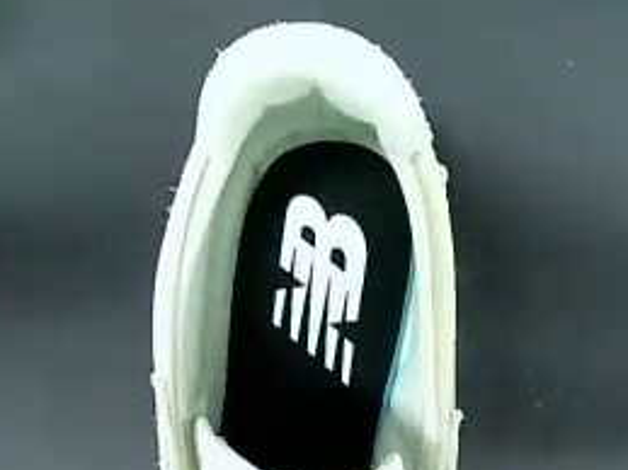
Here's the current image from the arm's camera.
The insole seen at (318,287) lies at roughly 16.5 centimetres from the camera.
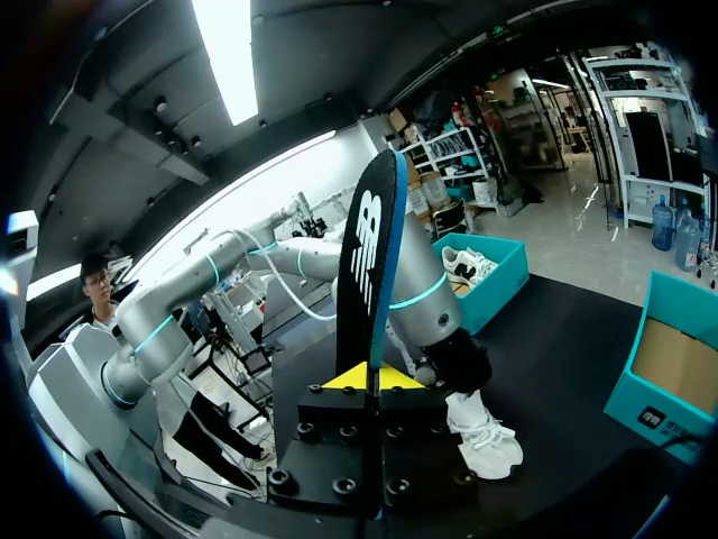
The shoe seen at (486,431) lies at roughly 30.1 centimetres from the camera.
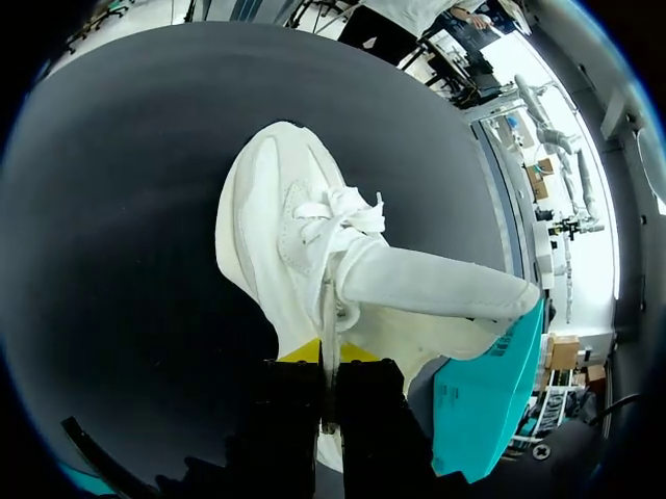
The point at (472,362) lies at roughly 26.8 centimetres from the camera.
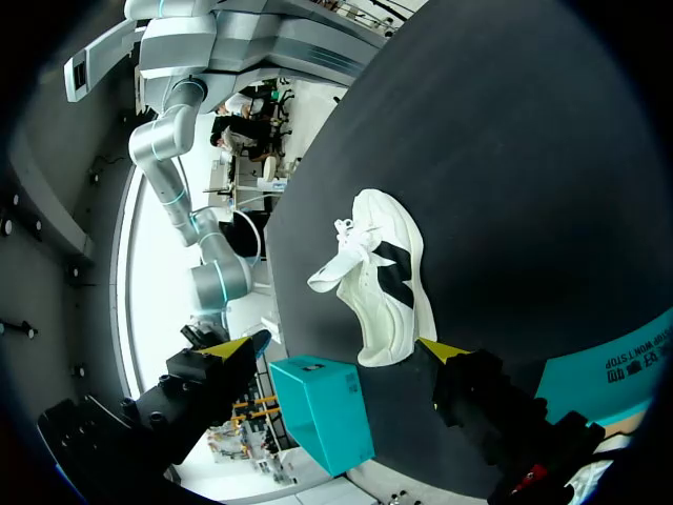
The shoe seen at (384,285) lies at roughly 29.4 centimetres from the camera.
